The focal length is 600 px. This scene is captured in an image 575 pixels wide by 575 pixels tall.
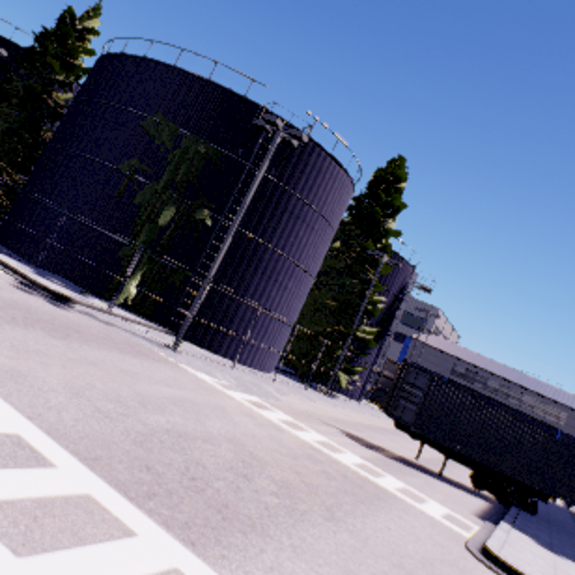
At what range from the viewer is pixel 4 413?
8.56 m

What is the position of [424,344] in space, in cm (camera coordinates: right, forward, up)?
(1597, 7524, -594)

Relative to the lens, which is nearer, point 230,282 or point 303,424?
point 303,424

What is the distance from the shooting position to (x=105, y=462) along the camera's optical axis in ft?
29.0

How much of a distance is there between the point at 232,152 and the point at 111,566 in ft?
82.3

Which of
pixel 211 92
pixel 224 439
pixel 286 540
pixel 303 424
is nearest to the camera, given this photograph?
pixel 286 540

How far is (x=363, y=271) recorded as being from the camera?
43.9 metres

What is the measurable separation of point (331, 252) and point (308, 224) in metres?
11.4

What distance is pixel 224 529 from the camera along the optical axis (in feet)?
28.9

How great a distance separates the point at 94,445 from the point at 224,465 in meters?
3.32

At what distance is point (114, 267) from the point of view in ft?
93.8

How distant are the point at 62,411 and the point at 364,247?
115ft

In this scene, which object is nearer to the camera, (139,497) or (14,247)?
(139,497)

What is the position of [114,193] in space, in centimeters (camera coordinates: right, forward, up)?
(-867, 2887, 478)

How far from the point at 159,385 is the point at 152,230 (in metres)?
13.8

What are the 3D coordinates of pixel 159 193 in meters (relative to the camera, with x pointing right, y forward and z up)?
(-6.38, 28.71, 4.75)

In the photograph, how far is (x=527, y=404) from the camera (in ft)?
239

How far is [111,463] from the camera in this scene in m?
8.88

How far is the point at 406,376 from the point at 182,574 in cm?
2143

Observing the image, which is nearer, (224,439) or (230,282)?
(224,439)

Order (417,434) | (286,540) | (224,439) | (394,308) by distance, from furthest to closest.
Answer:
(394,308) > (417,434) > (224,439) > (286,540)

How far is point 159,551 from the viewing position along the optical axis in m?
7.12

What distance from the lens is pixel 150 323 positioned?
27.7 meters
